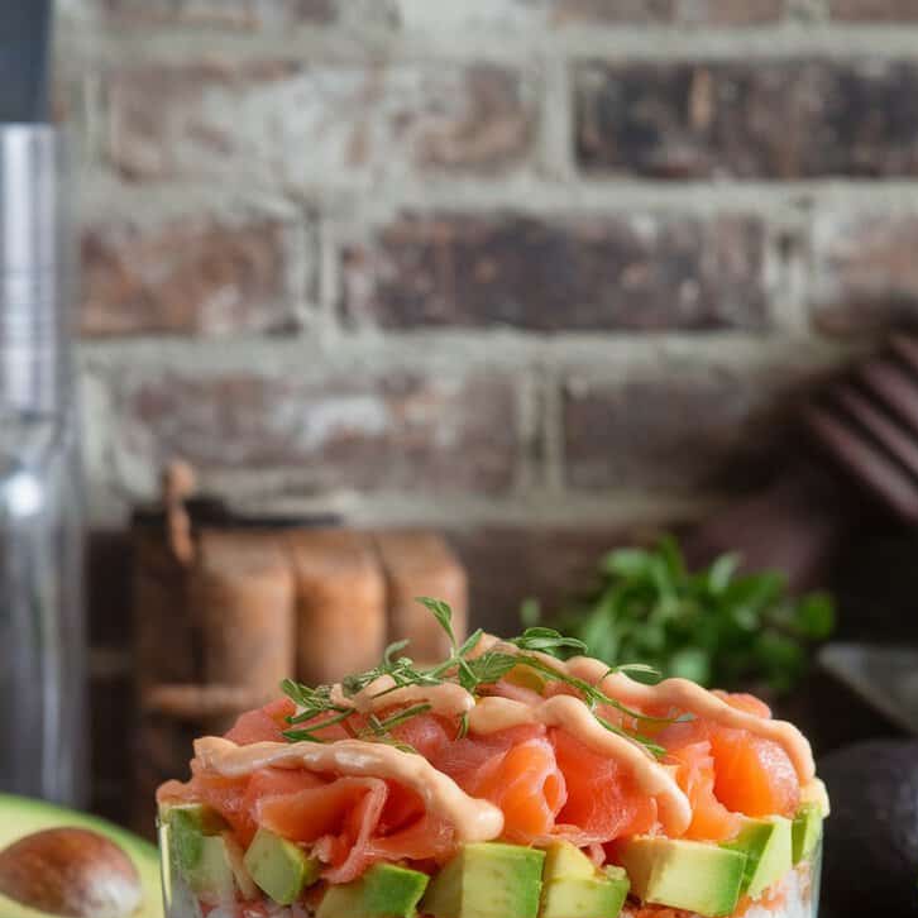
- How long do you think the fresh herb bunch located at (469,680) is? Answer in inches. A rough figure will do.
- Estimated 4 inches.
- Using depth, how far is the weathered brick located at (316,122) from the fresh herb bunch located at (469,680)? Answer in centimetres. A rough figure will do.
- Close to 51 centimetres.
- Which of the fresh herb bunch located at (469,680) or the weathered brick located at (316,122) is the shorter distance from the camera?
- The nearer one is the fresh herb bunch.
